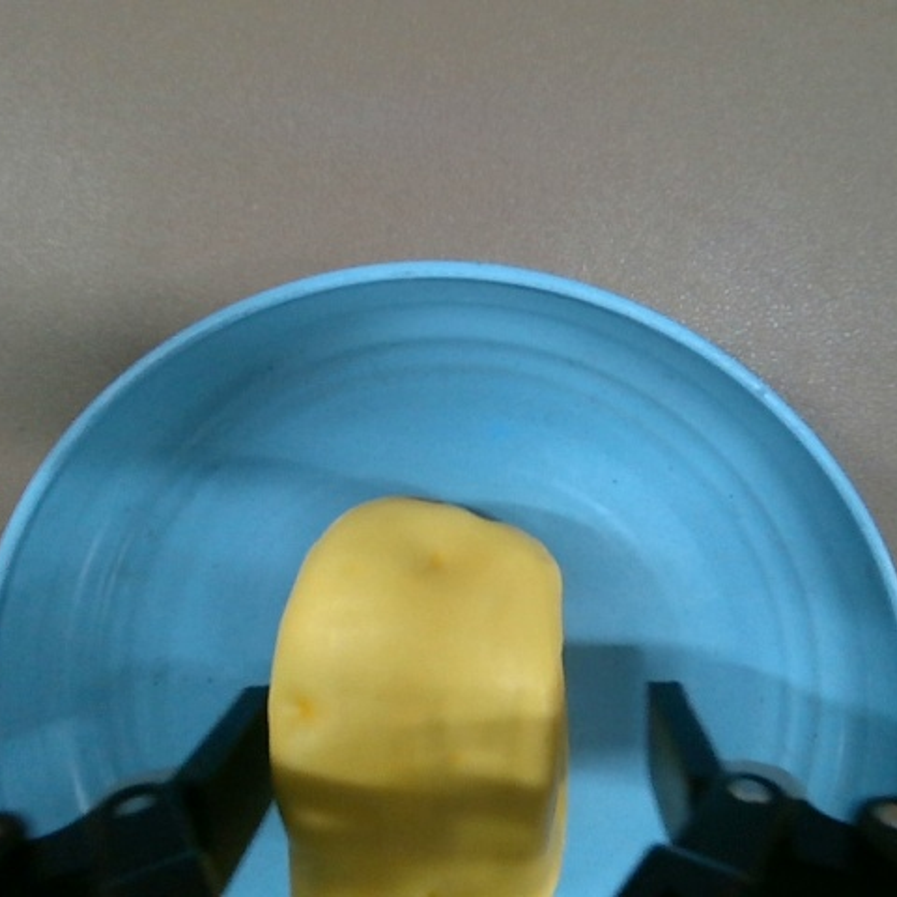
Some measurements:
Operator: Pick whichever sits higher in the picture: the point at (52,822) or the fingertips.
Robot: the fingertips
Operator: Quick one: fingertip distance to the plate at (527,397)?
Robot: 0.073 metres
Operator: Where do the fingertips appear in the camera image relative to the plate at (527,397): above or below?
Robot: below
